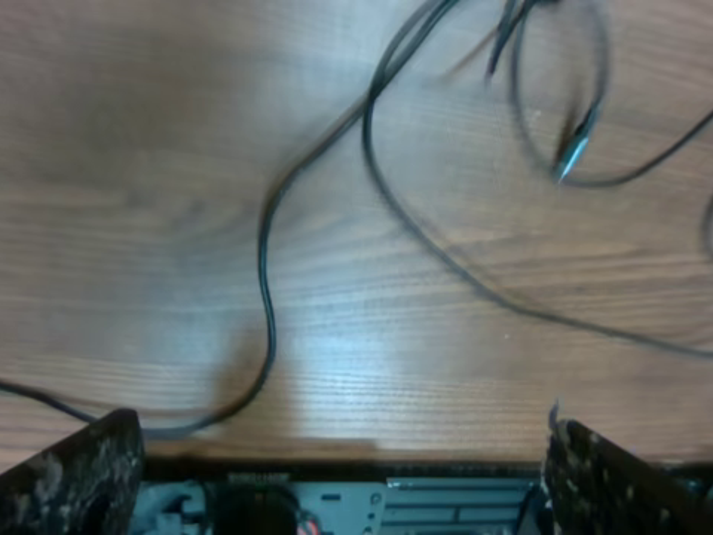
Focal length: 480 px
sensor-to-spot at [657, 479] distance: 6.9 cm
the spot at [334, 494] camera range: 37.0 cm
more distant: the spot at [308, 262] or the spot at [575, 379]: the spot at [575, 379]
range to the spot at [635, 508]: 6.8 cm
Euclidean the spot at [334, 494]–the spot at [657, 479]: 33.9 cm
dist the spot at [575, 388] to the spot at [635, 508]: 36.7 cm
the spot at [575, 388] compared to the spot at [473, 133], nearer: the spot at [473, 133]
